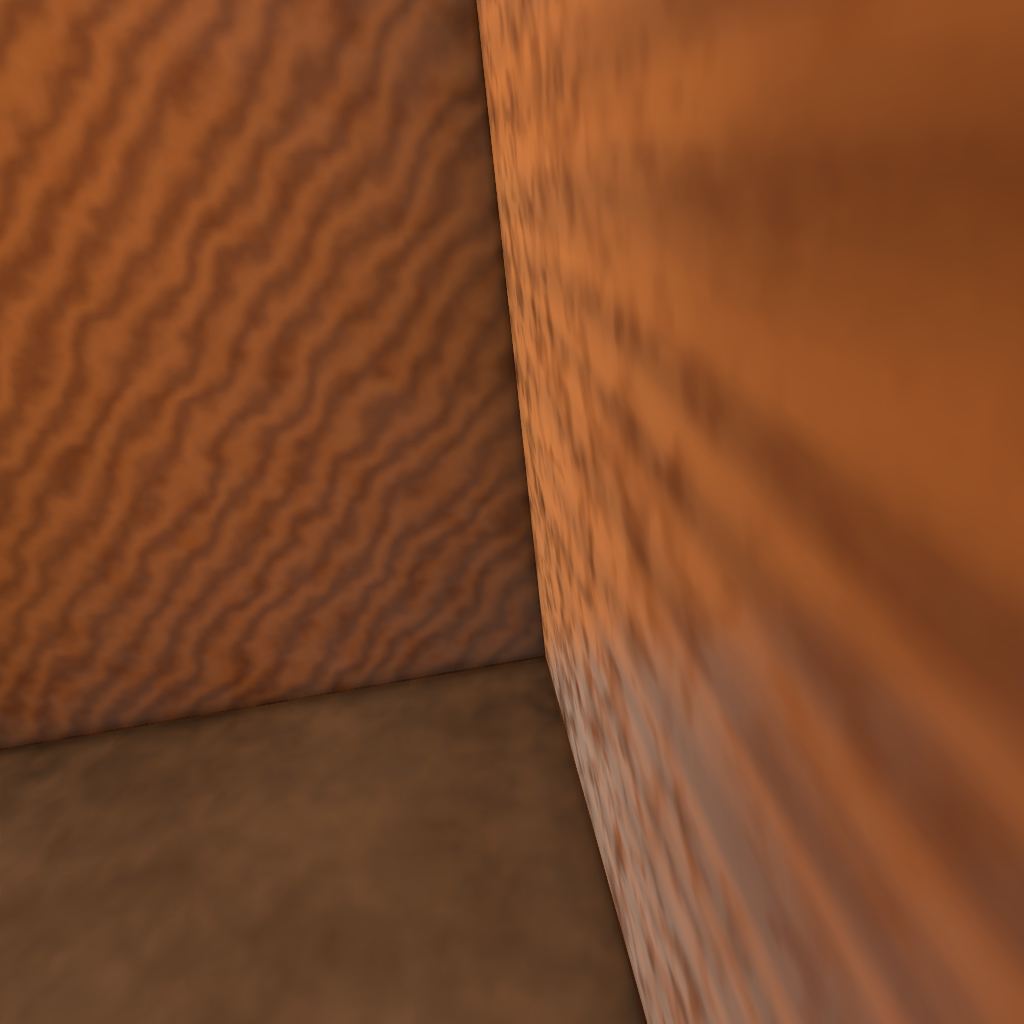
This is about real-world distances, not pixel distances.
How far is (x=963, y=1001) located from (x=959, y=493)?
9.4cm

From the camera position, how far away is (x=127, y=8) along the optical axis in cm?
56.0

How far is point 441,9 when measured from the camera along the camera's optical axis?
1.924 ft

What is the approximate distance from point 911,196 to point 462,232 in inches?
23.53

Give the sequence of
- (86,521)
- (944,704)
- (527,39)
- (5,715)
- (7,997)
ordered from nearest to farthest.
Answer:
(944,704) < (527,39) < (7,997) < (86,521) < (5,715)

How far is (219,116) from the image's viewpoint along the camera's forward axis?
0.599m

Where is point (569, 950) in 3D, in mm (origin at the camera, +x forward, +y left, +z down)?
(583, -45, 347)

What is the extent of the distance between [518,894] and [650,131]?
600mm

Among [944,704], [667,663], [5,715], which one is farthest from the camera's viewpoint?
[5,715]

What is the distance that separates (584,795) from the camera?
710mm

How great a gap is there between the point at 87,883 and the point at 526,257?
68.2 cm

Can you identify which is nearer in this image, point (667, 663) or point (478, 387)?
point (667, 663)

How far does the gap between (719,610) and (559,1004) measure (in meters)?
0.462

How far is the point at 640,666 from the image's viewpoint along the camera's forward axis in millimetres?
363

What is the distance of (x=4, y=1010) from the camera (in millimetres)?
589

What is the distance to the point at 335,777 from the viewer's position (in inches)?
30.15

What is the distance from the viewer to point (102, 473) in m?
0.722

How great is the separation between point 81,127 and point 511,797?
0.692m

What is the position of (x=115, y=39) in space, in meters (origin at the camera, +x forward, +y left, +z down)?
(0.567, 0.305, -0.363)

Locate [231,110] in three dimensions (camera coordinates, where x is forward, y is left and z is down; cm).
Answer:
(59.9, 22.7, -32.6)

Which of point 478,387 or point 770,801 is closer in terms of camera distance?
point 770,801

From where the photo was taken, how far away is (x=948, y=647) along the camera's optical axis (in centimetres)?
12.1

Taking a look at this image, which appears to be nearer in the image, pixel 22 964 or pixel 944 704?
pixel 944 704
